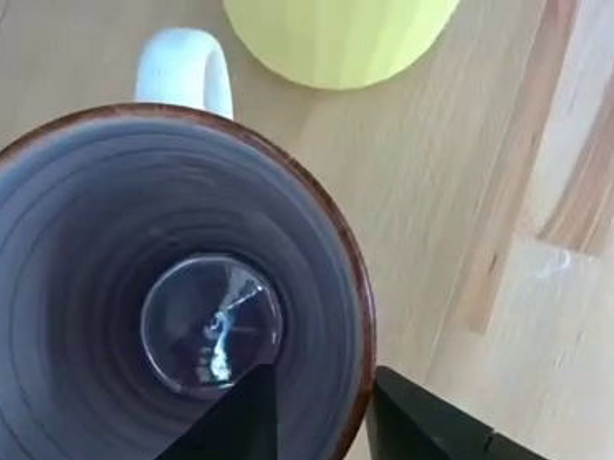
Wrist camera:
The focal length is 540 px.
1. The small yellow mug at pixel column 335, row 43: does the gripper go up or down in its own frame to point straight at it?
Up.
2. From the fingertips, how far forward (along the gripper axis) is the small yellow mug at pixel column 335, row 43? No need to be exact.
9 centimetres.
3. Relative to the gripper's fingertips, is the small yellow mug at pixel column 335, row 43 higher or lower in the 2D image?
Higher.
